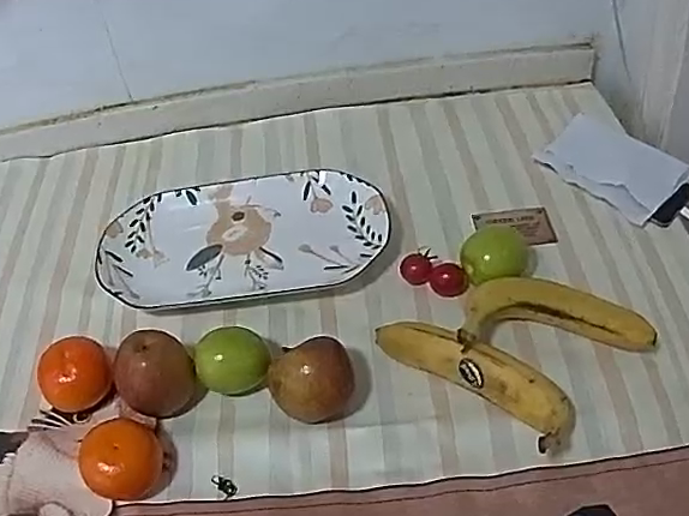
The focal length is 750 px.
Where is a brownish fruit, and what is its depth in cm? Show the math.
Pixel: (151, 364)
Opposite edges: (155, 330), (155, 417)
Size in the image = 417 − 330 = 87 px
Real size ≈ 6.8 cm
Depth = focal length × real size ÷ size in the image = 750 × 6.8 ÷ 87 = 58.6 cm
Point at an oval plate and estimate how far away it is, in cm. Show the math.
Pixel: (279, 234)
Opposite edges: (96, 261), (389, 217)
Size in the image = √((389 − 96)² + (261 − 217)²) = 296 px
Real size ≈ 28.2 cm
Depth = focal length × real size ÷ size in the image = 750 × 28.2 ÷ 296 = 71.5 cm
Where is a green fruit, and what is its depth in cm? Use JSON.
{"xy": [232, 358], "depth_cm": 57.4}
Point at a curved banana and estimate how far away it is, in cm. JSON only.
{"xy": [532, 396], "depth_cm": 51.5}
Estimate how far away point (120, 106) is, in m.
0.857
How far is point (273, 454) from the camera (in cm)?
55.8
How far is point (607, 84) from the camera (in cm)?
79.2
